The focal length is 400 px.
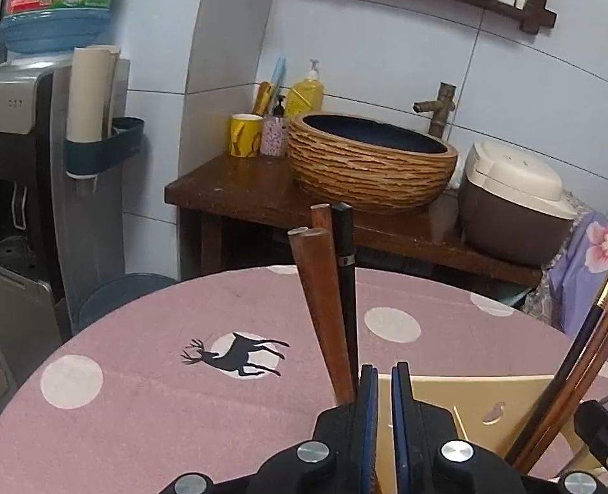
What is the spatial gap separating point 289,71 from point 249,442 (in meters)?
1.036

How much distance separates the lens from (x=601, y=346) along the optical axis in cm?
17.1

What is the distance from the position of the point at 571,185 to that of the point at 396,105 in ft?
1.989

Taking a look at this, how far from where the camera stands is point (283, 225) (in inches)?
30.42

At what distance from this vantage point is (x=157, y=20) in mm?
713

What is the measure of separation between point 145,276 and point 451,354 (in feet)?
2.531

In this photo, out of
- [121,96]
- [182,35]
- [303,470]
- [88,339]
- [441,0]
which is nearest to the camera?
[303,470]

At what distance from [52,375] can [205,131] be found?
0.715 meters

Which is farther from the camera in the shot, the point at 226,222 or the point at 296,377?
the point at 226,222

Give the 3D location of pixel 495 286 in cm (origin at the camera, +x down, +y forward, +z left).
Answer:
(8.1, 75.0, -39.7)

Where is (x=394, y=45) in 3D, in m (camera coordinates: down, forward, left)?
(-0.574, 0.993, -0.230)

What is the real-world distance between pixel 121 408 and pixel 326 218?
29.0 cm

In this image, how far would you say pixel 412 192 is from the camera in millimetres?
761

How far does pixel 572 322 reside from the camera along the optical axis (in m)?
0.642

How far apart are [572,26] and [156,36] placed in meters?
1.098

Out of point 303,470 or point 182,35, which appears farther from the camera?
point 182,35

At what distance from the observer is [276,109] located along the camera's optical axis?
3.339 feet

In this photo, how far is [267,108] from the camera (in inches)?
42.59

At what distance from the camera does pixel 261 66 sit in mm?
1102

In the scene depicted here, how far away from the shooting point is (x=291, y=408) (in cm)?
34.7

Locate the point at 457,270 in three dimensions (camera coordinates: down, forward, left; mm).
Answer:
(46, 773, -315)

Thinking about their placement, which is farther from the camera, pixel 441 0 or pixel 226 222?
pixel 441 0

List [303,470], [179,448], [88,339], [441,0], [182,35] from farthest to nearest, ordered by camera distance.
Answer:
1. [441,0]
2. [182,35]
3. [88,339]
4. [179,448]
5. [303,470]
